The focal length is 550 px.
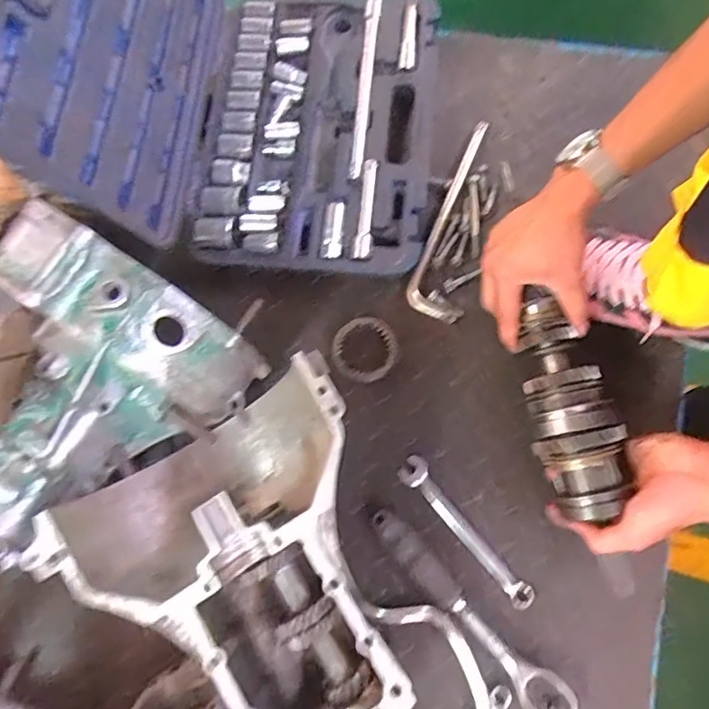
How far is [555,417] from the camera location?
498 mm

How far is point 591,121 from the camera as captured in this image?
65.4cm

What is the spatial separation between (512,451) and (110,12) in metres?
0.607

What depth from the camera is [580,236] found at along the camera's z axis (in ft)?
1.593

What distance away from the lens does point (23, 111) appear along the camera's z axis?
18.12 inches

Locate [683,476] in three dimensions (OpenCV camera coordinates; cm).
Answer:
(26.9, 9.8, 44.9)

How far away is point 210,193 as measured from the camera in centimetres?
64.6

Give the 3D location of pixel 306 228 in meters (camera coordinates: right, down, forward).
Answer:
(-0.056, -0.150, 0.639)

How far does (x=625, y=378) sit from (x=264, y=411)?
0.390m

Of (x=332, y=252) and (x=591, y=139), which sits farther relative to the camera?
(x=332, y=252)

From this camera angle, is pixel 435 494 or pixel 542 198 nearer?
pixel 542 198

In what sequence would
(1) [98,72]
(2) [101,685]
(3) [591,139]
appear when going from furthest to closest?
1. (2) [101,685]
2. (1) [98,72]
3. (3) [591,139]

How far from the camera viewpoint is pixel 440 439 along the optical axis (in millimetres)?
597

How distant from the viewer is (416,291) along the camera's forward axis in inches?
24.18

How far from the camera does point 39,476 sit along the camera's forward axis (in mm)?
533

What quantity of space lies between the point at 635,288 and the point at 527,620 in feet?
1.115

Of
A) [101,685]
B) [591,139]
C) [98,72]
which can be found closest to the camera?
[591,139]

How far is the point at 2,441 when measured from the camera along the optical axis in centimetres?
52.7

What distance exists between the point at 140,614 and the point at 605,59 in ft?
2.545

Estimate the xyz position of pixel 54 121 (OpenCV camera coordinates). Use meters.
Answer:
(-0.270, -0.212, 0.485)

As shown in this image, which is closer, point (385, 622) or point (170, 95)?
point (385, 622)

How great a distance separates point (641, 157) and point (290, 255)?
14.36 inches

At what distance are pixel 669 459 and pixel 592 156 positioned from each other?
0.874ft
